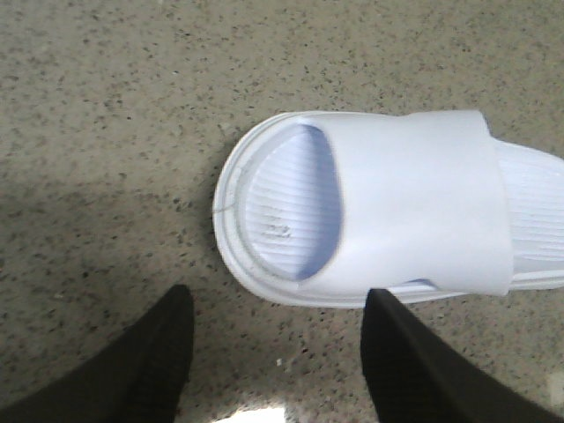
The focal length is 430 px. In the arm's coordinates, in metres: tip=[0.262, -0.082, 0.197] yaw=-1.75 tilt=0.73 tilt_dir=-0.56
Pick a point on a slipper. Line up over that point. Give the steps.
Slipper: at (337, 204)
Going straight down, the gripper lands at: (213, 321)
Error right in the picture ≈ 0.042 m
Error up in the picture ≈ 0.048 m
Picture right, in the arm's axes = (cos(yaw), sin(yaw)) = (cos(-1.75), sin(-1.75)) = (-0.178, -0.984)
Picture up, in the arm's axes = (-sin(yaw), cos(yaw)) = (0.984, -0.178)
Move = error right × picture right + error up × picture up = 0.042 × (-0.178, -0.984) + 0.048 × (0.984, -0.178) = (0.040, -0.050) m
New position = tip + move = (0.262, -0.082) + (0.040, -0.050) = (0.302, -0.132) m
Distance to move = √(0.040² + (-0.050)²) = 0.064 m
Lined up before moving (within 0.02 m)? 0.064 ≥ 0.02, so no
